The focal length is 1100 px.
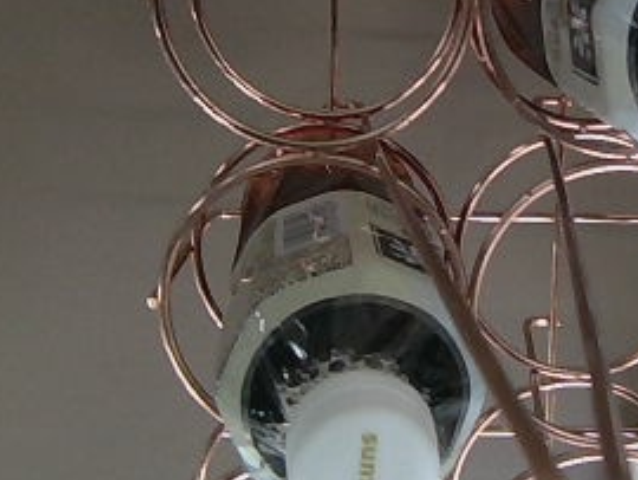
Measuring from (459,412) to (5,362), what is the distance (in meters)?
0.375

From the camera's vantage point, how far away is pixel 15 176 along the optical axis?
1.793 ft

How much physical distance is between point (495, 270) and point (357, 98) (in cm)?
11.0

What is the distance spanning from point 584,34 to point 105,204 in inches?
12.73

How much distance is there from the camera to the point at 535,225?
1.735ft

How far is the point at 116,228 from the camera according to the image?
55.3 cm

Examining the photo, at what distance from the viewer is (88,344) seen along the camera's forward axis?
58.0 cm

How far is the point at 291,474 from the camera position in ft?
0.780

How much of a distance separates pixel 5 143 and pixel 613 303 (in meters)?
0.303

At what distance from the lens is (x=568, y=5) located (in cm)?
28.8

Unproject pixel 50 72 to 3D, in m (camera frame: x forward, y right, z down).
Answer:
(0.524, -0.122, -0.078)

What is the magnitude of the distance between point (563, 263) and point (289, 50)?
0.168 meters

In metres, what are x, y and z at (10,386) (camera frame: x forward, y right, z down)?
(0.594, -0.154, 0.073)

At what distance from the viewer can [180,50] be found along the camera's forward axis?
20.20 inches

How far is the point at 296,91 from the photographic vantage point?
516 millimetres

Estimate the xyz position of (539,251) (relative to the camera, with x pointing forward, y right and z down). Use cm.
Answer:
(53.4, 10.8, 0.6)

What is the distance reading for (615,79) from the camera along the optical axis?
25.9cm

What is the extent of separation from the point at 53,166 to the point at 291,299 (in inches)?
11.93
